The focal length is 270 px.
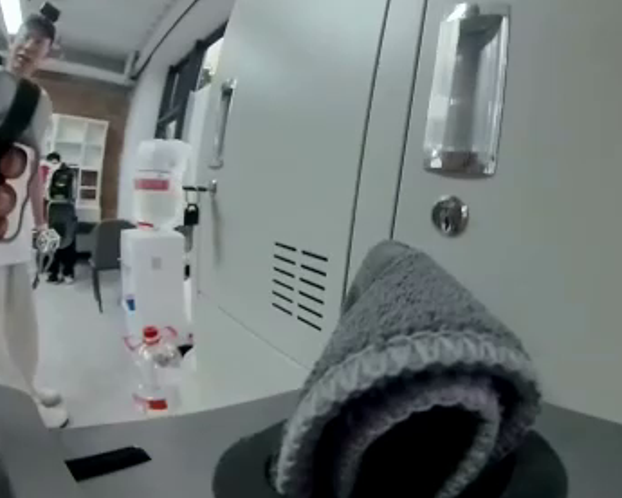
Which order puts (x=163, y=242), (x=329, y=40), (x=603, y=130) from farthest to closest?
(x=163, y=242)
(x=329, y=40)
(x=603, y=130)

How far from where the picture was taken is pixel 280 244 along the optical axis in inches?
9.55

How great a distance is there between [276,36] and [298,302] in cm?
26.5

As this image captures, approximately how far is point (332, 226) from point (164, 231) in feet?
5.066

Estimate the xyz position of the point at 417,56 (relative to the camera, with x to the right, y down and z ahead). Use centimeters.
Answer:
(5.9, -12.1, 13.9)

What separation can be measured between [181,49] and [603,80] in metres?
3.918

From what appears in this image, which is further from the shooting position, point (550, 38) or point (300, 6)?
point (300, 6)

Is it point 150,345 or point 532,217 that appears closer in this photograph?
point 532,217

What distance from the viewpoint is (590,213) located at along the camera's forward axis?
0.256 ft

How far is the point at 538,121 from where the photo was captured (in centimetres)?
9.2

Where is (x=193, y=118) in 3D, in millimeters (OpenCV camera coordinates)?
(-1226, -1274, 2623)

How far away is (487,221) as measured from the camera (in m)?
0.116

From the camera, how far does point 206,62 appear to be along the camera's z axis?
8.326 feet

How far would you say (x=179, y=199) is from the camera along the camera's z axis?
1.520 m

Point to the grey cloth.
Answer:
(413, 341)

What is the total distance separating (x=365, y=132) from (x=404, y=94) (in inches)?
1.42

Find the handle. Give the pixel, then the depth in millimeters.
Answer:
(467,92), 118 millimeters

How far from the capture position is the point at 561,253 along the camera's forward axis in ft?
0.293

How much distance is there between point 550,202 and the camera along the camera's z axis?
3.61 inches
